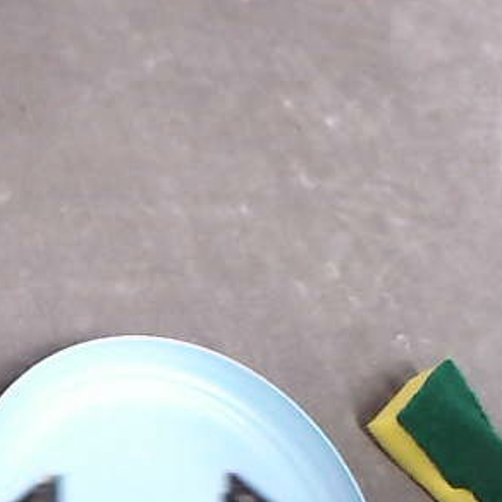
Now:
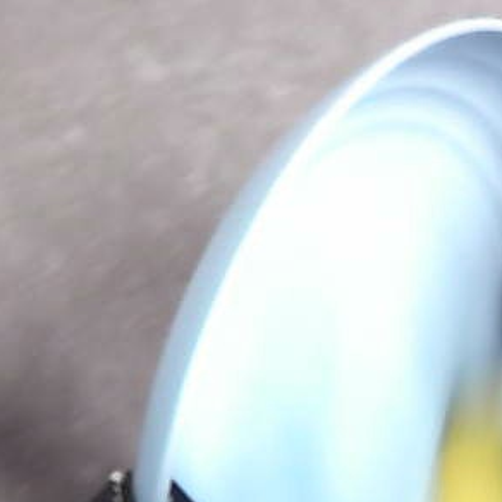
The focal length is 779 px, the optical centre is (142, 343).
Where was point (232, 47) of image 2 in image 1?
[366, 179]
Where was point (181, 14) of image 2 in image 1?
[329, 146]
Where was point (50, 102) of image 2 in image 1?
[230, 182]
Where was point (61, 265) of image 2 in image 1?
[232, 303]
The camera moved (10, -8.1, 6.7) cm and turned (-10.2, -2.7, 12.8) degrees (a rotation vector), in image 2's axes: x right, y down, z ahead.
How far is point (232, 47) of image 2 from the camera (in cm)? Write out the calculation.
Match in image 1: (366, 179)
Lens distortion: small
Corrected for the turn = (366, 179) rotated by (10.2, 2.7, -12.8) degrees = (360, -30)
Shift in x = 360 - 232 = 128 px
Pixels from centre = 360 - 142 = 218 px
Depth = (focal length * move right - pixels from centre * move ahead) / shift = (779 * 10 - 218 * 6.7) / 128 = (7790 - 1460.6) / 128 = 6329.4 / 128 = 49.4 cm
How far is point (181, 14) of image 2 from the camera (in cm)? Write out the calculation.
Match in image 1: (329, 146)
Lens distortion: small
Corrected for the turn = (329, 146) rotated by (10.2, 2.7, -12.8) degrees = (314, -58)
Shift in x = 314 - 181 = 133 px
Pixels from centre = 314 - 142 = 172 px
Depth = (focal length * move right - pixels from centre * move ahead) / shift = (779 * 10 - 172 * 6.7) / 133 = (7790 - 1152.4) / 133 = 6637.6 / 133 = 49.9 cm
